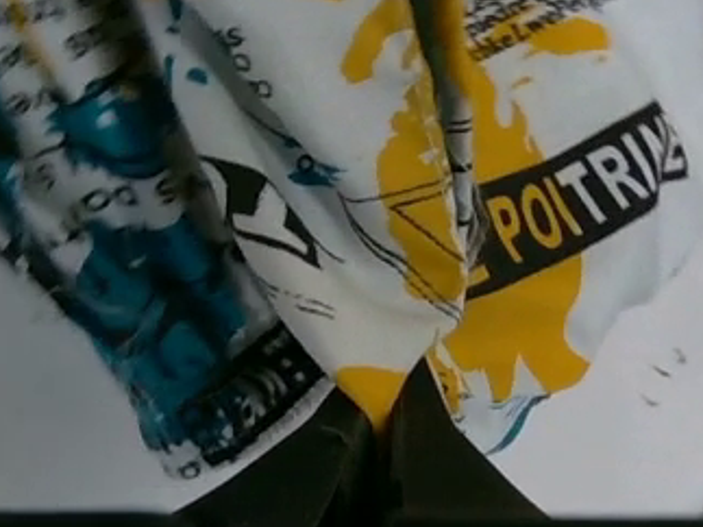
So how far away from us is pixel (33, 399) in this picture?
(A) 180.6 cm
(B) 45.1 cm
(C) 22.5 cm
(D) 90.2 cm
(C) 22.5 cm

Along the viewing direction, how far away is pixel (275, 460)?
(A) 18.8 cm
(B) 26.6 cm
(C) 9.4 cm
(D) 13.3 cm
(C) 9.4 cm

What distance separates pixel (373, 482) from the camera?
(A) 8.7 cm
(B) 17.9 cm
(A) 8.7 cm

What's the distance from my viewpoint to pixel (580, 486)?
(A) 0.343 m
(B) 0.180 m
(A) 0.343 m

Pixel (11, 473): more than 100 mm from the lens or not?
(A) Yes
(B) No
(A) Yes

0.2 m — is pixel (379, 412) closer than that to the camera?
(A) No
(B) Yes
(B) Yes

